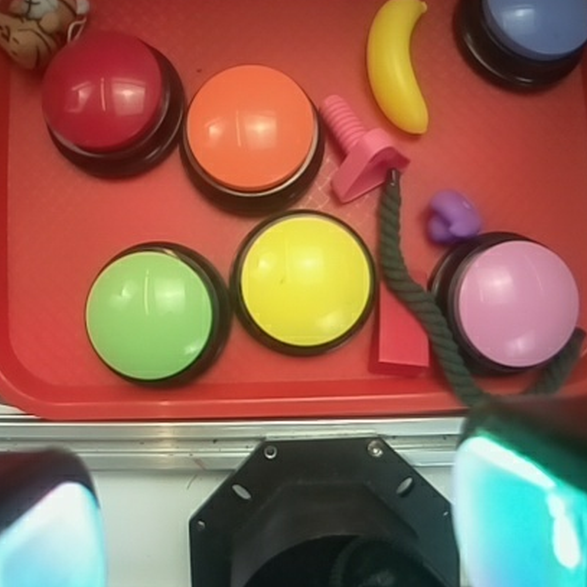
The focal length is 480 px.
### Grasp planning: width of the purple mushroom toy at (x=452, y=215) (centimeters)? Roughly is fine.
3 cm

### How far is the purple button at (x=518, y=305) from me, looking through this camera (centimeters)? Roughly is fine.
26 cm

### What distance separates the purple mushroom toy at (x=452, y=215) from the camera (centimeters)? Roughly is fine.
27 cm

